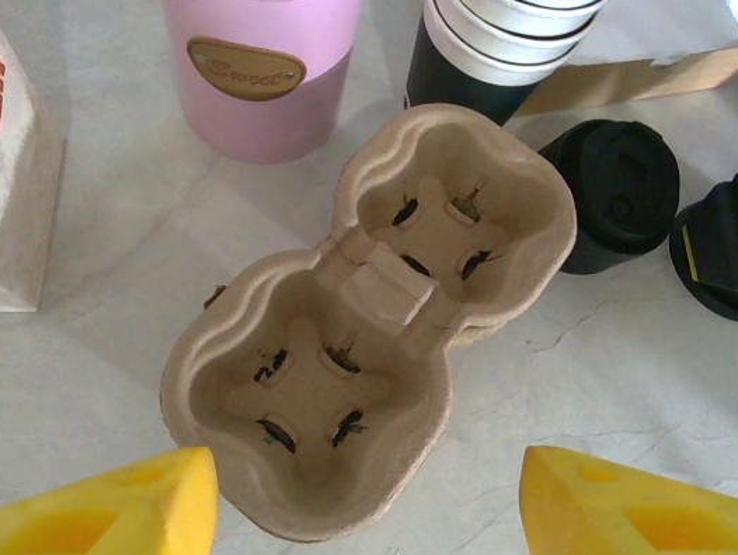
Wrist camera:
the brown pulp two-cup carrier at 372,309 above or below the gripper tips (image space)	above
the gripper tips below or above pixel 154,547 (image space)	above
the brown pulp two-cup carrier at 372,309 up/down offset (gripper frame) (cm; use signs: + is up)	-5
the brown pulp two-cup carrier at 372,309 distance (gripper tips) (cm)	15
